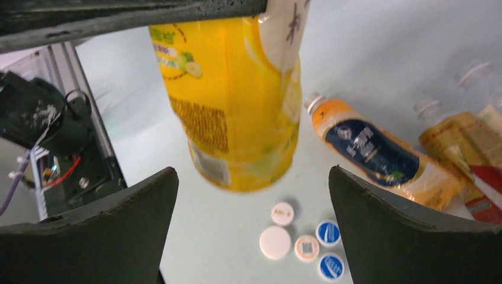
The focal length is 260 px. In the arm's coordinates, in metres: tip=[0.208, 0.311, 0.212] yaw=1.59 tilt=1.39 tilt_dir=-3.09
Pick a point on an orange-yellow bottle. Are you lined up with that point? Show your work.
Orange-yellow bottle: at (396, 167)
Spot straight below the gripper: (251, 172)
Gap right in the image ~ 0.138 m
Gap up in the image ~ 0.055 m
Image right, in the arm's axes = (cos(yaw), sin(yaw)) = (cos(1.59), sin(1.59)) = (-0.019, 1.000)
Image up, in the arm's axes = (-sin(yaw), cos(yaw)) = (-1.000, -0.019)
Move = gap right * image right + gap up * image up = 0.138 * (-0.019, 1.000) + 0.055 * (-1.000, -0.019) = (-0.058, 0.137) m
Goal = tip + move = (0.208, 0.311) + (-0.058, 0.137) = (0.150, 0.448) m
Length of the move = sqrt((-0.058)**2 + 0.137**2) = 0.149 m
Lined up (within 0.02 m)? 0.149 >= 0.02, so no
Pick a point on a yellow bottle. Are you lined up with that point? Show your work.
Yellow bottle: at (229, 62)
Spot straight below the gripper: (251, 172)
Gap right in the image ~ 0.010 m, after correcting for the viewing angle (in raw pixels, the point is left of the landing spot)
Gap up in the image ~ -0.005 m, after correcting for the viewing angle (in raw pixels, the point is above the landing spot)
Image right, in the arm's axes = (cos(yaw), sin(yaw)) = (cos(1.59), sin(1.59)) = (-0.019, 1.000)
Image up, in the arm's axes = (-sin(yaw), cos(yaw)) = (-1.000, -0.019)
Move = gap right * image right + gap up * image up = 0.010 * (-0.019, 1.000) + (-0.005) * (-1.000, -0.019) = (0.005, 0.010) m
Goal = tip + move = (0.208, 0.311) + (0.005, 0.010) = (0.213, 0.321) m
Length of the move = sqrt(0.005**2 + 0.010**2) = 0.011 m
Lined up (within 0.02 m)? 0.011 < 0.02, so yes
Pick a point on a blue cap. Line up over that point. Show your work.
Blue cap: at (328, 231)
Spot straight below the gripper: (251, 172)
Gap right in the image ~ 0.060 m
Gap up in the image ~ -0.004 m
Image right, in the arm's axes = (cos(yaw), sin(yaw)) = (cos(1.59), sin(1.59)) = (-0.019, 1.000)
Image up, in the arm's axes = (-sin(yaw), cos(yaw)) = (-1.000, -0.019)
Move = gap right * image right + gap up * image up = 0.060 * (-0.019, 1.000) + (-0.004) * (-1.000, -0.019) = (0.003, 0.060) m
Goal = tip + move = (0.208, 0.311) + (0.003, 0.060) = (0.211, 0.371) m
Length of the move = sqrt(0.003**2 + 0.060**2) = 0.060 m
Lined up already (within 0.02 m)? 0.060 >= 0.02, so no
